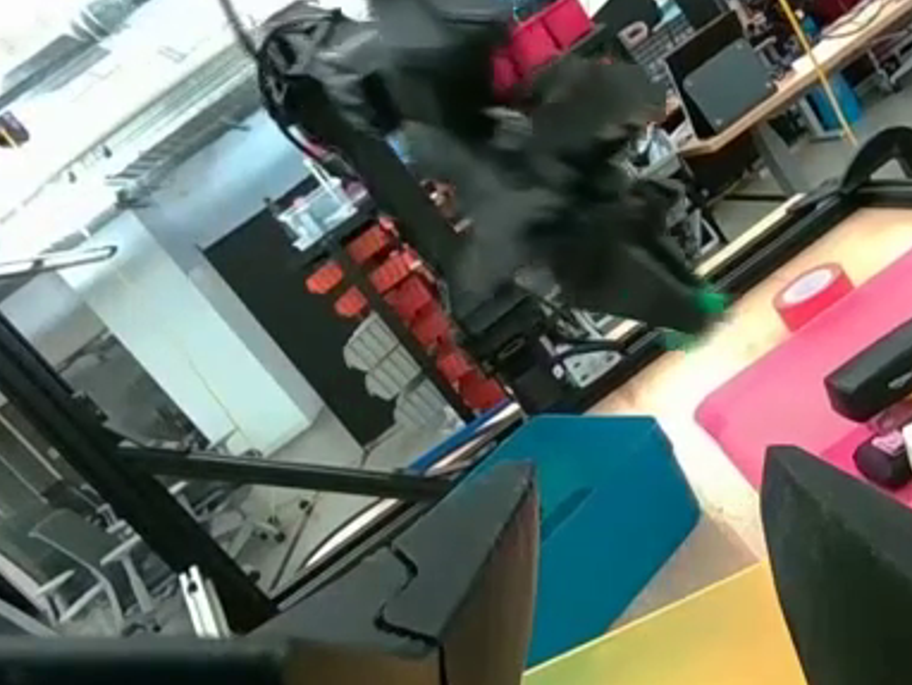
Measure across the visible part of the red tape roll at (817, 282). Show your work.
Real size ≈ 5.6 cm
Edge pixels: (781, 315), (841, 272)
Apparent size = √((841 - 781)² + (315 - 272)²) = 74 px
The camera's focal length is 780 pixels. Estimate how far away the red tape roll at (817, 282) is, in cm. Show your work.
Depth = focal length × real size / apparent size = 780 × 5.6 / 74 = 59.0 cm
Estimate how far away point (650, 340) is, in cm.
75.9
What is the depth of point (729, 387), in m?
0.44
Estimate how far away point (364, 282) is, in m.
2.76
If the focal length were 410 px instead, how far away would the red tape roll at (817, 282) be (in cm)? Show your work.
Depth = focal length × real size / apparent size = 410 × 5.6 / 74 = 31.0 cm
